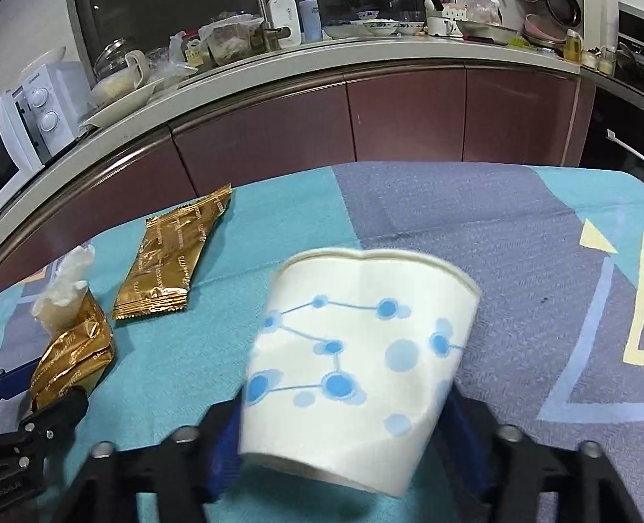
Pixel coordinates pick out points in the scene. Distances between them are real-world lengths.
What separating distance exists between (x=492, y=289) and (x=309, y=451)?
120 mm

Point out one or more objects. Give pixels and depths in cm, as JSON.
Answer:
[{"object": "paper cup", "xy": [358, 353], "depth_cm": 8.5}]

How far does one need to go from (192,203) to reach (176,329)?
0.12m

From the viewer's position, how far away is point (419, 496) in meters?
0.08

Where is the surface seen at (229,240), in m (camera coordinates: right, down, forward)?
(-0.062, -0.015, 0.199)

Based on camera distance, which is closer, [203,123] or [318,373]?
[318,373]

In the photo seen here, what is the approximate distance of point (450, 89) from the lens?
60.5cm

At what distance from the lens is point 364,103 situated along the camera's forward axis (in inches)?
22.13

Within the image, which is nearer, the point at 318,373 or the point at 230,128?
the point at 318,373

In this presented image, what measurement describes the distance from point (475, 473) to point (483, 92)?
2.872 feet

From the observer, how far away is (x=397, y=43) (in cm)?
49.5

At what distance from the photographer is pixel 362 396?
75mm

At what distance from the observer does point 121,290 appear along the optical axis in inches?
7.03

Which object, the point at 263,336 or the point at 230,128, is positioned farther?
the point at 230,128

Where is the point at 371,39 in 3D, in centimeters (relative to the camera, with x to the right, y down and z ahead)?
(14.1, -74.7, 80.6)

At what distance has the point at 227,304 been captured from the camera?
0.16 metres

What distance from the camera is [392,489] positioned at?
64 mm

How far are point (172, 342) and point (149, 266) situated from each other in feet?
0.22
